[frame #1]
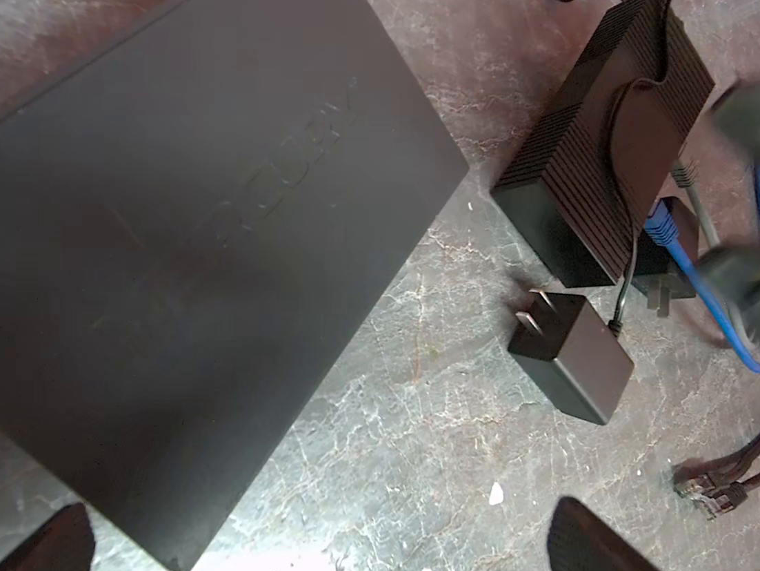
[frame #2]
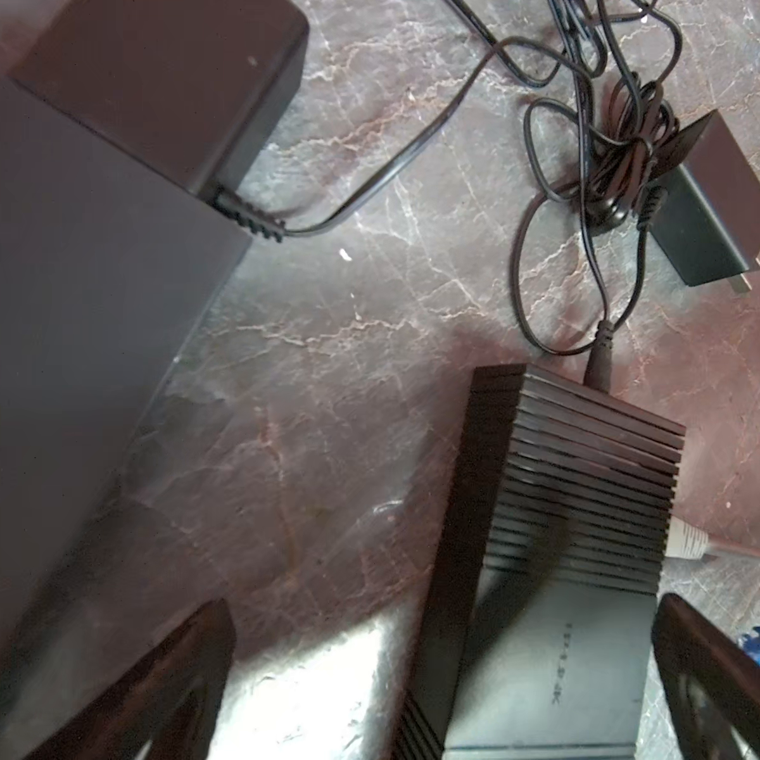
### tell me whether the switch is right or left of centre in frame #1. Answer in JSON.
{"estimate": "left"}

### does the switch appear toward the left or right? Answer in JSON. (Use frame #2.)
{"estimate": "right"}

